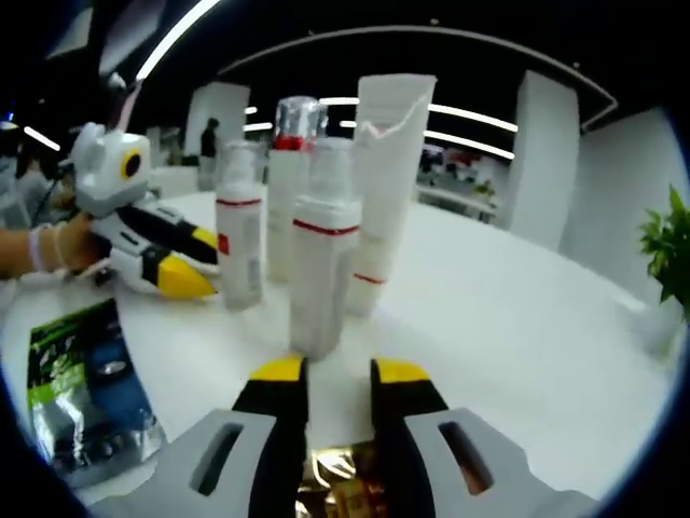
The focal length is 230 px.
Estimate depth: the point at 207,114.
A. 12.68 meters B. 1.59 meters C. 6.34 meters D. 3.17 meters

D.

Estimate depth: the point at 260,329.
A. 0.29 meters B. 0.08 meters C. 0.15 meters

C.

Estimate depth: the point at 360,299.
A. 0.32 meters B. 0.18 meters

B.

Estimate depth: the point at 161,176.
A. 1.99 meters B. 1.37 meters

B.

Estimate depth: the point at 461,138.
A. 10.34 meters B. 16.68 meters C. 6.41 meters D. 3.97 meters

D.

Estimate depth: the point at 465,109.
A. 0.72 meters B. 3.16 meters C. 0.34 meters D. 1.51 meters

B.

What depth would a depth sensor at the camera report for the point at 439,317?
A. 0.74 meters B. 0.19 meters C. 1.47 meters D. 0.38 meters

B.

